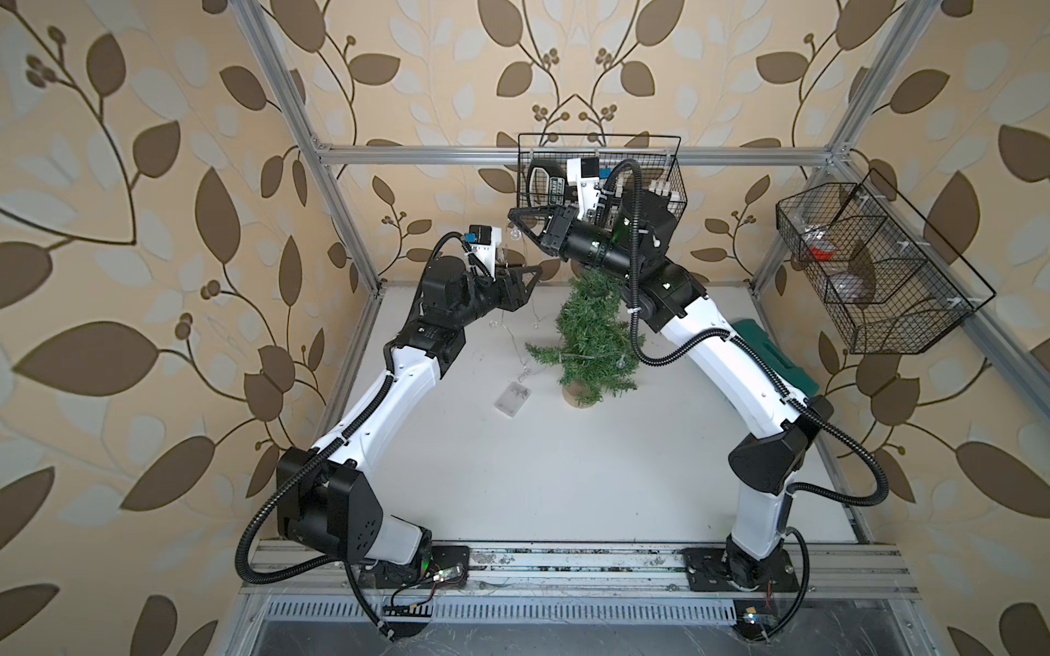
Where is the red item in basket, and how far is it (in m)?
(822, 255), 0.836 m
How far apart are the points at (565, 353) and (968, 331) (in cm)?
64.2
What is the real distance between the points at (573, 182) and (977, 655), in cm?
96.8
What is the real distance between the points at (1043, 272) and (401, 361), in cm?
89.1
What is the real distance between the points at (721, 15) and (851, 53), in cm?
28.4
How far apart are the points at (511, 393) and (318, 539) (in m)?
0.584
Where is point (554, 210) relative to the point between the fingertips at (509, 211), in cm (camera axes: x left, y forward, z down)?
-6.6, -3.3, 0.7
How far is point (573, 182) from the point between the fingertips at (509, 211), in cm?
10.3
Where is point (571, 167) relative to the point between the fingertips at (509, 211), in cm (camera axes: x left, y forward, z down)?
-9.0, -3.3, -5.4
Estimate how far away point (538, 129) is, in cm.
91.0
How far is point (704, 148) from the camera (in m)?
0.925
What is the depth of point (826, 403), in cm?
47.9
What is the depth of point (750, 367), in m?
0.485
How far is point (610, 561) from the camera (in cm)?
76.8
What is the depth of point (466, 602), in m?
0.721
